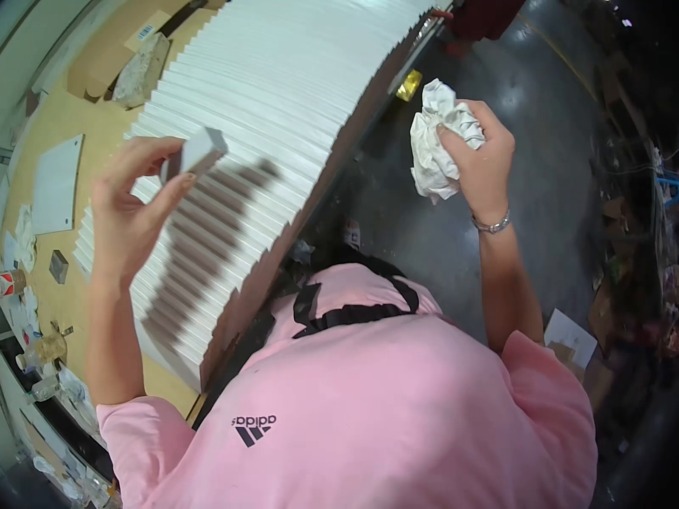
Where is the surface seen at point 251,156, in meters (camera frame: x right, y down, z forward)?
(-0.098, -0.112, 0.270)

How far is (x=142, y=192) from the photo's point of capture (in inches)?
6.37

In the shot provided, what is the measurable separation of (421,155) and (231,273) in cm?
24.7

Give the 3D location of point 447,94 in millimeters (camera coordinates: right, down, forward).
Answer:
(104, -147, 196)

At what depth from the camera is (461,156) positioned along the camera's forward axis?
0.704 ft

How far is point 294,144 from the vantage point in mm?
270

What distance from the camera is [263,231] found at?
27.6 cm

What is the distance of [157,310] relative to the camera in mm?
274

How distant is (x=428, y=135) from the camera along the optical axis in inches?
9.52

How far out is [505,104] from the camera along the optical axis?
1470 mm

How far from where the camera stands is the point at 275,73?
26.1cm

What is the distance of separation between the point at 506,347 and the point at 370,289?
0.22 meters

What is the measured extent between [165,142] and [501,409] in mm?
331

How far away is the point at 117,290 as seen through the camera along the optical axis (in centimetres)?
15.8

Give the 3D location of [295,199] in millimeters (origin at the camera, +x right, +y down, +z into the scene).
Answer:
(-47, -60, 276)

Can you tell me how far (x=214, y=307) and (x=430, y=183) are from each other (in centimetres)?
29.0

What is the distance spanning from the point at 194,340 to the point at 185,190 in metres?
0.19

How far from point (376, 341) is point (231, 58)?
391 mm
